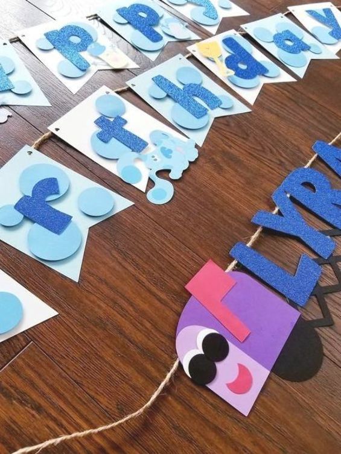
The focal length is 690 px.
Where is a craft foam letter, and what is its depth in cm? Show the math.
Pixel: (279, 275)
Endpoints: (230, 252), (313, 287)
Apparent span = √((313 - 230)² + (287 - 252)²) = 90 px
True span ≈ 10.6 cm
Depth = focal length × true span / apparent span = 690 × 10.6 / 90 = 81.3 cm
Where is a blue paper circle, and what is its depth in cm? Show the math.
Pixel: (54, 242)
Endpoints: (28, 243), (81, 240)
Apparent span = √((81 - 28)² + (243 - 240)²) = 53 px
True span ≈ 5.9 cm
Depth = focal length × true span / apparent span = 690 × 5.9 / 53 = 76.8 cm
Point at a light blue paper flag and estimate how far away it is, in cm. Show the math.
Pixel: (186, 96)
Endpoints: (137, 76), (250, 111)
Apparent span = √((250 - 137)² + (111 - 76)²) = 118 px
True span ≈ 16.2 cm
Depth = focal length × true span / apparent span = 690 × 16.2 / 118 = 94.7 cm
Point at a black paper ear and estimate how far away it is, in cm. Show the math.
Pixel: (300, 354)
Endpoints: (290, 381), (311, 325)
Apparent span = √((311 - 290)² + (381 - 325)²) = 60 px
True span ≈ 6.6 cm
Depth = focal length × true span / apparent span = 690 × 6.6 / 60 = 75.9 cm
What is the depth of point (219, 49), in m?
1.031
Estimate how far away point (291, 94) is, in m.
1.013
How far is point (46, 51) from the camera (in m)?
0.940
